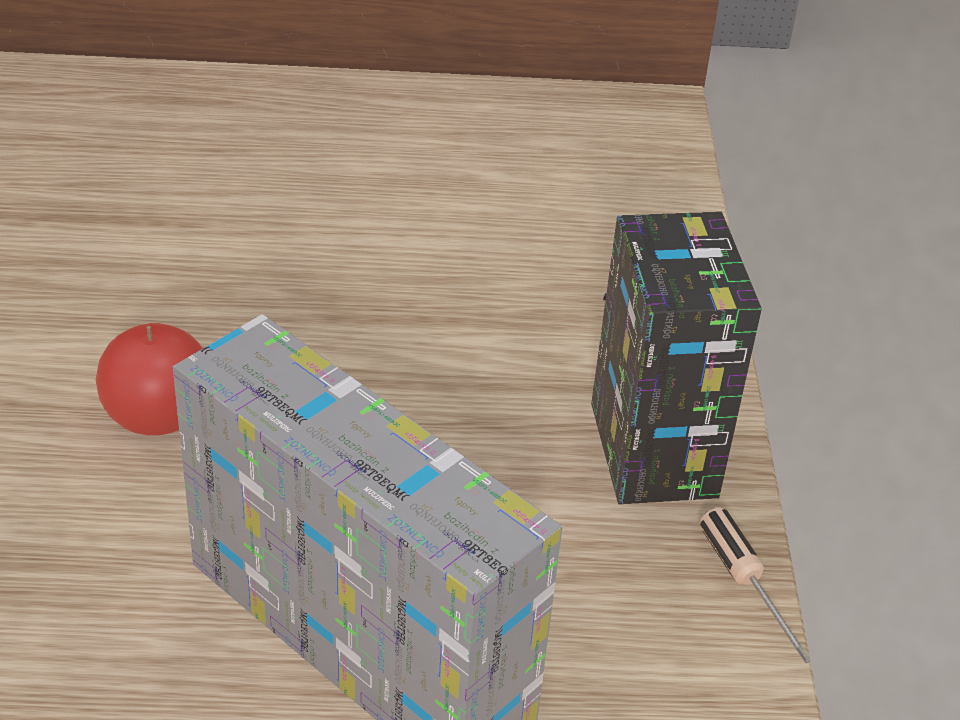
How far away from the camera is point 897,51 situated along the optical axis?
10.003 ft

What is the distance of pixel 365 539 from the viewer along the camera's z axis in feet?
2.534

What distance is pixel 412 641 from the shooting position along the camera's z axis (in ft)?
2.586

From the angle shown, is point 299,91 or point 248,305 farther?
point 299,91

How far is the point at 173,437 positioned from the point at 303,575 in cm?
21.4

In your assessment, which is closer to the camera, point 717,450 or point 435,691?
point 435,691

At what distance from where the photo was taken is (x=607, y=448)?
1014 mm

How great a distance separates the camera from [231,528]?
87.4cm

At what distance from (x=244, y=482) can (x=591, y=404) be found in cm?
30.0

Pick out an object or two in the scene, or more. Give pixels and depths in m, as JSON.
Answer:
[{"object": "box", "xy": [362, 534], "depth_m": 0.772}]

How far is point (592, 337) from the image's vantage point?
43.74 inches

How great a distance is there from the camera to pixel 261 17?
1.384m

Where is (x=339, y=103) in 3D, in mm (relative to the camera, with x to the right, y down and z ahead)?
(-117, -214, 1318)

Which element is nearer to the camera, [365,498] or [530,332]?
[365,498]

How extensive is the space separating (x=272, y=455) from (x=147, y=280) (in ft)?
1.226

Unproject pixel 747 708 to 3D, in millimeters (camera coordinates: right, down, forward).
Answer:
(149, 195, 881)

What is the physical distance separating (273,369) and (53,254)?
1.261 feet

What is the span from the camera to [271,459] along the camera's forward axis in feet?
2.631
